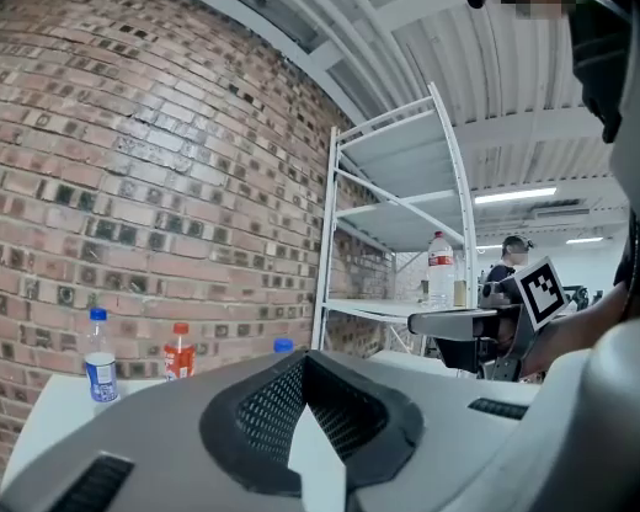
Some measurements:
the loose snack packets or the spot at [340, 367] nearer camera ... Not in this picture.
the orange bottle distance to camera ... 0.290 metres.
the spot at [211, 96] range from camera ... 0.496 metres.
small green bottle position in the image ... Not in view.
